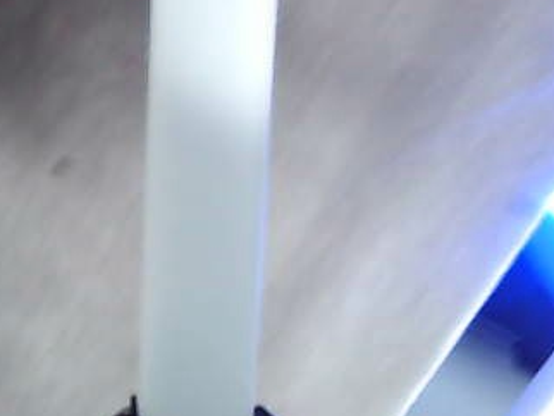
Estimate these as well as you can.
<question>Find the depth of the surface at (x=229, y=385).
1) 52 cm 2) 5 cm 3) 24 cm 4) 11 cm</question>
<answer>4) 11 cm</answer>
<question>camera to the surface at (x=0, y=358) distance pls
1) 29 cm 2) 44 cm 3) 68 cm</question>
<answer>1) 29 cm</answer>
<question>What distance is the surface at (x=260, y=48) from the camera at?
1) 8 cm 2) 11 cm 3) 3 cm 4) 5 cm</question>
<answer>2) 11 cm</answer>
